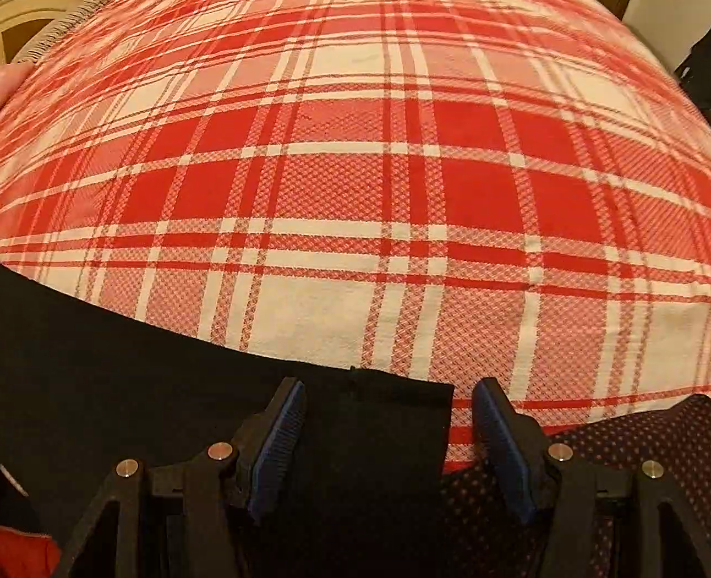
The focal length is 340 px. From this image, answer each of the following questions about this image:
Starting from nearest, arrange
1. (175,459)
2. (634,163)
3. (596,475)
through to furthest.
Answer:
(596,475) < (175,459) < (634,163)

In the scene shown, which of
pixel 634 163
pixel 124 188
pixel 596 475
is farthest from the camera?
pixel 124 188

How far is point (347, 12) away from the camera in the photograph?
0.22 m

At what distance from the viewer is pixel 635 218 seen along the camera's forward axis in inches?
5.01

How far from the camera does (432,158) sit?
0.15 meters

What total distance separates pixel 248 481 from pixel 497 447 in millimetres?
71

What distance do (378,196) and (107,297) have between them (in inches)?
5.84

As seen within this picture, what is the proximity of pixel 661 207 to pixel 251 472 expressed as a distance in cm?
22.4

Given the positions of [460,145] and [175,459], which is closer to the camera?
[175,459]

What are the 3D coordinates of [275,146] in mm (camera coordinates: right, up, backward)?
(-42, 73, -161)

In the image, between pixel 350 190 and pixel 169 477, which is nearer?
pixel 169 477

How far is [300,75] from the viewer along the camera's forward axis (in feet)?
0.60

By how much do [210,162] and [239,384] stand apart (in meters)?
0.12

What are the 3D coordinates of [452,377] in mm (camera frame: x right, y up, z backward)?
(35, -32, -116)

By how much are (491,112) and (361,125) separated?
72 mm

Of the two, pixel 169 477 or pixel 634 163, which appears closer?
pixel 169 477

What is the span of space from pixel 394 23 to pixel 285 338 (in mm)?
243

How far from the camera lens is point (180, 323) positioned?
13.5 cm

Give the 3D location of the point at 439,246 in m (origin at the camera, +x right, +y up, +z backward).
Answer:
(0.034, 0.017, -0.132)

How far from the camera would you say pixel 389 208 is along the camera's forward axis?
14.1cm

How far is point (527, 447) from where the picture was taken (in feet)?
0.24

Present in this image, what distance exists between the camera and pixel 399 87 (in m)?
0.17

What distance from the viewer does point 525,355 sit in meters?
0.11
